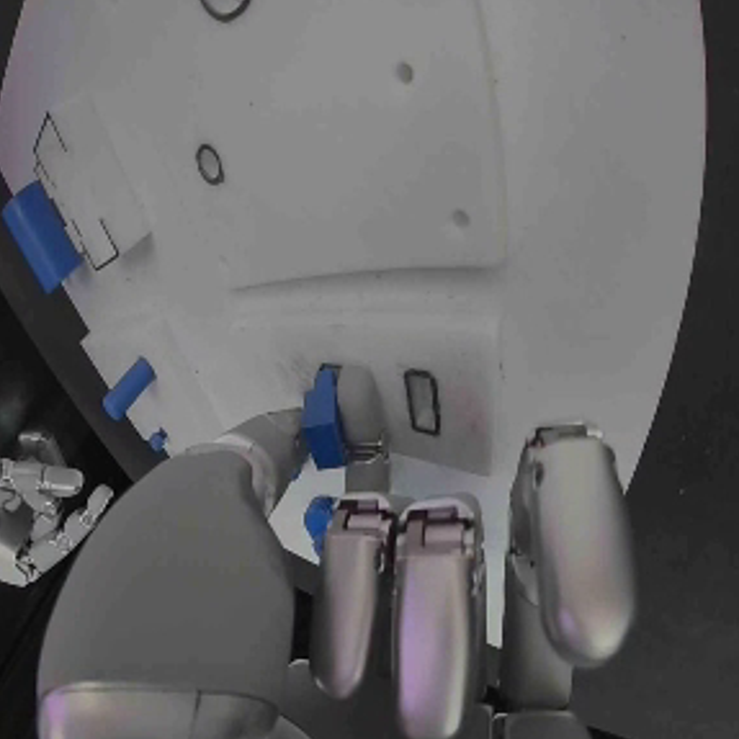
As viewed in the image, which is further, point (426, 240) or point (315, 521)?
point (315, 521)

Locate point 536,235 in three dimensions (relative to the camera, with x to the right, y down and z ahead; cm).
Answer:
(4.5, -3.0, 8.9)

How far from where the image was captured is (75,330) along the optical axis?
0.962ft

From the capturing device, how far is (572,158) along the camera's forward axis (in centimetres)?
7.5

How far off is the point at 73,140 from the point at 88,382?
366mm

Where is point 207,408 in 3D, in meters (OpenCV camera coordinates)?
(-0.109, 0.018, 0.220)

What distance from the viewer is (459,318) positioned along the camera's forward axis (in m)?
0.108

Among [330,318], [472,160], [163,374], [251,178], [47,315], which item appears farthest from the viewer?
[47,315]

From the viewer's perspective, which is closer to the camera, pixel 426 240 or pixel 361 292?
pixel 426 240

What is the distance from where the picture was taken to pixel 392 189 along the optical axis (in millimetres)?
92

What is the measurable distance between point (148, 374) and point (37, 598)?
1320 millimetres

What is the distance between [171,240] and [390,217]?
0.375 ft

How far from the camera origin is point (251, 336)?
150mm

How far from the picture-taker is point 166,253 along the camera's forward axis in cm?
15.7

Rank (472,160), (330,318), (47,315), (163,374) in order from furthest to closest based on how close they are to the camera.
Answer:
(47,315), (163,374), (330,318), (472,160)

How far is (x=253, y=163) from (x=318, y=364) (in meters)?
0.066

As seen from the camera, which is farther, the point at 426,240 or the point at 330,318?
the point at 330,318

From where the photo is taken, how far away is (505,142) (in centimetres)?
8.1

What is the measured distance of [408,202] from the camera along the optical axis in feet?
0.304

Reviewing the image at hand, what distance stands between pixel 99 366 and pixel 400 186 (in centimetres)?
30.0

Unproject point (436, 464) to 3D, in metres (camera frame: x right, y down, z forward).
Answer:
(0.029, 0.032, 0.149)

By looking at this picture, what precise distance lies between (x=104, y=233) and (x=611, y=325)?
198 mm

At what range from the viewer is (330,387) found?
13.0 cm
